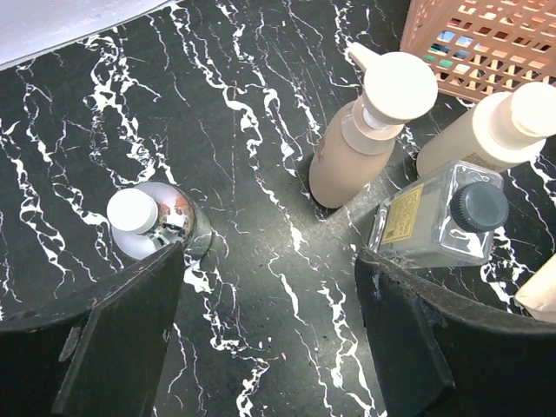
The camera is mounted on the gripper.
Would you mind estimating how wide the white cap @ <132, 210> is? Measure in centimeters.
Around 3.3 centimeters
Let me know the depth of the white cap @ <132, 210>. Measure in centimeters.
Around 23.6 centimeters
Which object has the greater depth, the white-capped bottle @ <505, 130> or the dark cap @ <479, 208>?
The white-capped bottle
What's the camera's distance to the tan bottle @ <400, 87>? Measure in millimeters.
Around 217 millimeters
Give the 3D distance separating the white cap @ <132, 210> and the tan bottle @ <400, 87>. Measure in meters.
Around 0.197 meters
